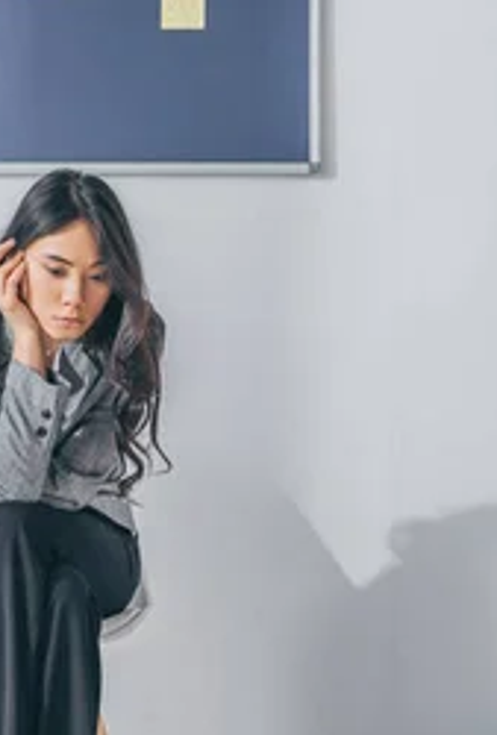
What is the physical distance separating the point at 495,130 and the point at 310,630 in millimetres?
864

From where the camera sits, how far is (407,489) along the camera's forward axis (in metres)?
3.14

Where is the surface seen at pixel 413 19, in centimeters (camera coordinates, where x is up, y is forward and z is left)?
(56, 316, -26)

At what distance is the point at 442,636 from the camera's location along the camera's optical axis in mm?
3141

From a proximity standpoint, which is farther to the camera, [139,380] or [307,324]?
[307,324]

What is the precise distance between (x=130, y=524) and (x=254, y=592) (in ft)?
1.97

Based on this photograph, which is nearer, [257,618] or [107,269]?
[107,269]

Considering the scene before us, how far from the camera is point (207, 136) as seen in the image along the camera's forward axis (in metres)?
3.11

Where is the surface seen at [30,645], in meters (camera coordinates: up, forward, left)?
(-0.34, 2.29, 0.26)

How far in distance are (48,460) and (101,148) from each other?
0.86m

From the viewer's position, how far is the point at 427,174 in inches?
124

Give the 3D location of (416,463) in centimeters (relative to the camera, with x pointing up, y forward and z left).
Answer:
(-16, 314, -27)

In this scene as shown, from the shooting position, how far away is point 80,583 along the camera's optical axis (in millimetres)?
2340

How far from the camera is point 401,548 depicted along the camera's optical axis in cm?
314

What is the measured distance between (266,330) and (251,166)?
10.4 inches

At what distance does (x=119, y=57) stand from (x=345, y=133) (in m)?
0.38

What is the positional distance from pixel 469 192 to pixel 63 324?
936mm

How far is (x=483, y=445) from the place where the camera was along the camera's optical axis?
10.3 ft

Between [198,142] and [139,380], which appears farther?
[198,142]

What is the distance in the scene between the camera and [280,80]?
313 centimetres

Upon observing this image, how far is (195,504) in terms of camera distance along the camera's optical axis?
3111 millimetres
